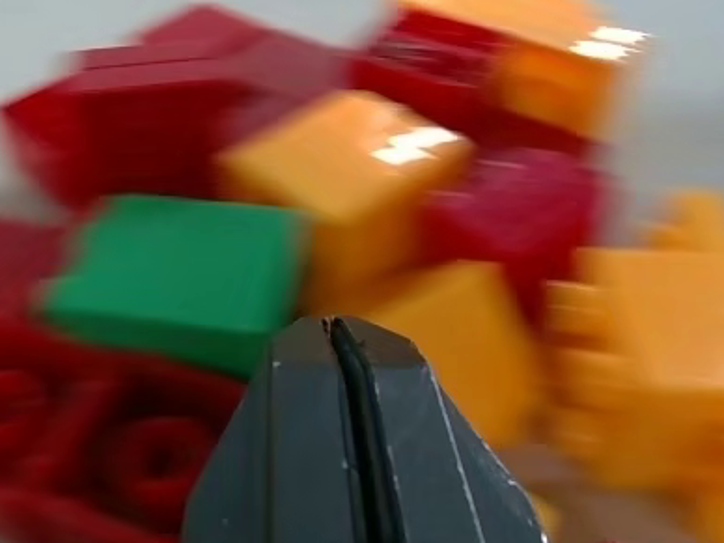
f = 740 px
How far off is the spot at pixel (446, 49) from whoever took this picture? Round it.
18 centimeters

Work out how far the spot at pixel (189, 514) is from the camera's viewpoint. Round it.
6 centimeters

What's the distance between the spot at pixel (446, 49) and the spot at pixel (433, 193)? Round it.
5 centimeters

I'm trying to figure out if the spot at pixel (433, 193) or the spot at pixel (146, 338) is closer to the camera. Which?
the spot at pixel (146, 338)

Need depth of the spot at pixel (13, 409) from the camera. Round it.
12 centimeters

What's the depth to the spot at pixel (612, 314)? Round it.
13 centimeters

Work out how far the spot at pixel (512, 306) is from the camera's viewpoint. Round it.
13 centimeters

